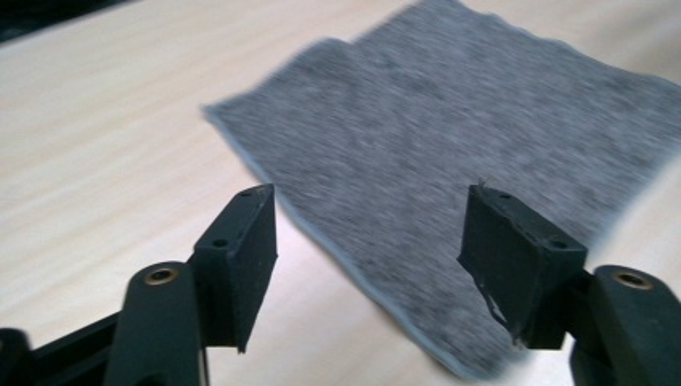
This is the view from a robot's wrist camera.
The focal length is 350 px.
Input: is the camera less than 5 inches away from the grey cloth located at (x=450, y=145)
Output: No.
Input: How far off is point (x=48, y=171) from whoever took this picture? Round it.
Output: Approximately 10 inches.
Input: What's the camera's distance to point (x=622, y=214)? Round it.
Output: Approximately 9 inches.
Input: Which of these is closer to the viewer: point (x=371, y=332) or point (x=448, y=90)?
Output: Point (x=371, y=332).
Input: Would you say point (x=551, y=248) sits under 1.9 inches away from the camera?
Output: No.
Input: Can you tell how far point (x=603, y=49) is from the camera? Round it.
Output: Approximately 12 inches.
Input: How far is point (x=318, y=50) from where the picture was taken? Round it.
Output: Approximately 13 inches.
